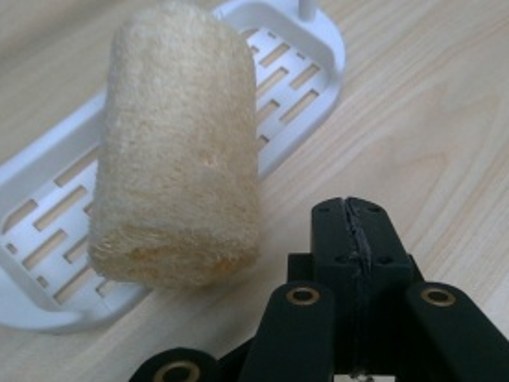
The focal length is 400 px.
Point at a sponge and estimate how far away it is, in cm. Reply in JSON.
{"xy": [172, 238], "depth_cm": 10.7}
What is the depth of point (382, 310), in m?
0.080
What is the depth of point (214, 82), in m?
0.120
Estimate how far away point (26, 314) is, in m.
0.123
